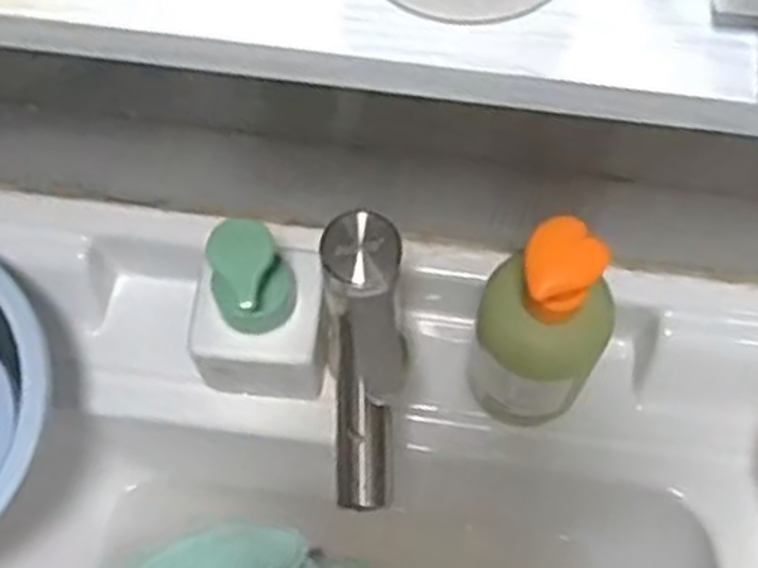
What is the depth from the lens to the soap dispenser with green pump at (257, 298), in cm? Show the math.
Edges: (256, 220), (256, 396)
True span across the view ≈ 10.3 cm
Span in pixels = 396 - 220 = 176 px
Focal length ≈ 990 px
Distance from the camera = focal length · true span / span in pixels = 990 · 10.3 / 176 = 57.9 cm
